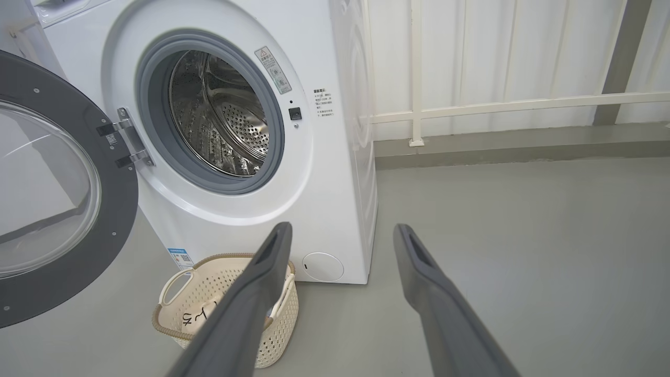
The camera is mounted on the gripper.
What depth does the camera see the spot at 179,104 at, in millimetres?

Estimated at 605 mm.

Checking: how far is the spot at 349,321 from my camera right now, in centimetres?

It's 58.2 cm away.

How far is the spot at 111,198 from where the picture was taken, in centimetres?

Maybe 52.6 cm.

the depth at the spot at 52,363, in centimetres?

I'd say 59.4 cm.

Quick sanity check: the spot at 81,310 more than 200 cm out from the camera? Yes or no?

no

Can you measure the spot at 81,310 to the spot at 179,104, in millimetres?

~713 mm

